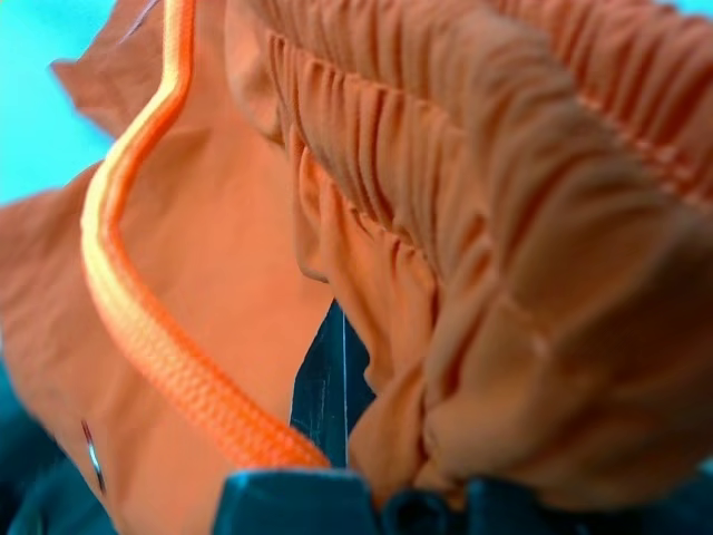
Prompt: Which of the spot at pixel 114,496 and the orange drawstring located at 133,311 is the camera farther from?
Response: The spot at pixel 114,496

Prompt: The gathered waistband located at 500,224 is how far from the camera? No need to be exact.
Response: 3 in

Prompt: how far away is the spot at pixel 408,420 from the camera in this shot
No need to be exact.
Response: 3 in

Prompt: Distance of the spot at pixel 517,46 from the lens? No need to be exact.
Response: 3 in

